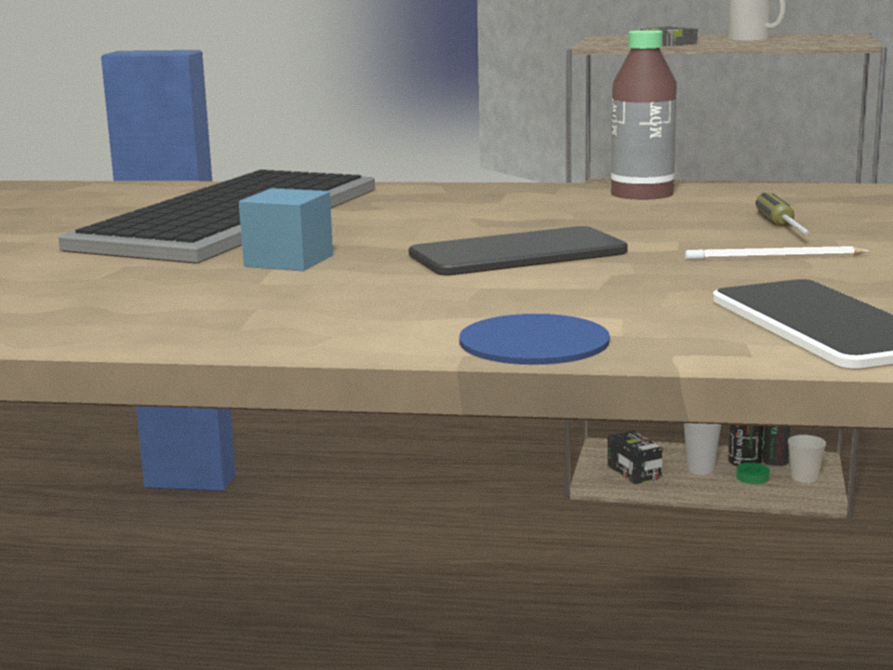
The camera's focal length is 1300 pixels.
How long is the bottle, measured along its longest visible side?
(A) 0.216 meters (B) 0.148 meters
B
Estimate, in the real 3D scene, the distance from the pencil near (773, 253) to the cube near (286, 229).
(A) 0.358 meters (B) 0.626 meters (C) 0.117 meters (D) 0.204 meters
A
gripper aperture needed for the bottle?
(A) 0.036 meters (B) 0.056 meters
B
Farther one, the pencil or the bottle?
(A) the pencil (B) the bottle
B
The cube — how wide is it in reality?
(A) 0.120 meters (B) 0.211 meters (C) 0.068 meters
C
